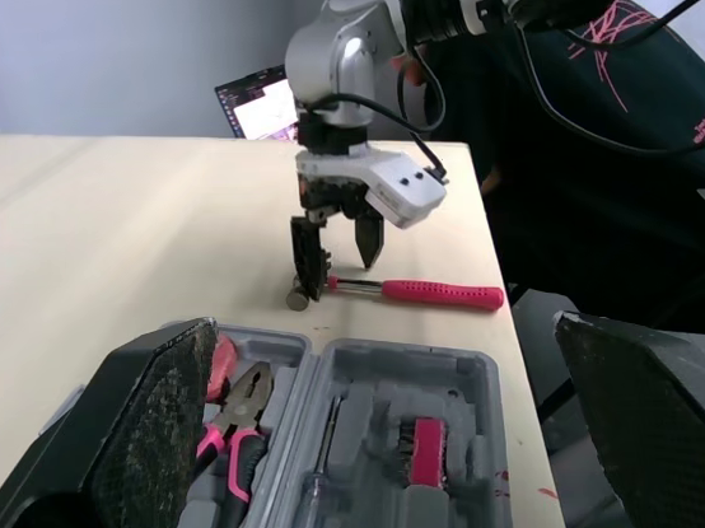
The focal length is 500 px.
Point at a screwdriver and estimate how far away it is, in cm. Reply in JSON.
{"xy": [420, 291], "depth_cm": 40.9}
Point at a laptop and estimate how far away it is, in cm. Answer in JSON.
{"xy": [258, 101], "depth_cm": 103.2}
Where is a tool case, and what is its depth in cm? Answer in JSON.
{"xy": [392, 384], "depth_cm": 32.9}
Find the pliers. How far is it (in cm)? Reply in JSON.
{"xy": [233, 428], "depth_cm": 29.7}
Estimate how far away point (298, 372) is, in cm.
32.8
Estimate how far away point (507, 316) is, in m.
0.401
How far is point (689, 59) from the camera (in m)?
0.772
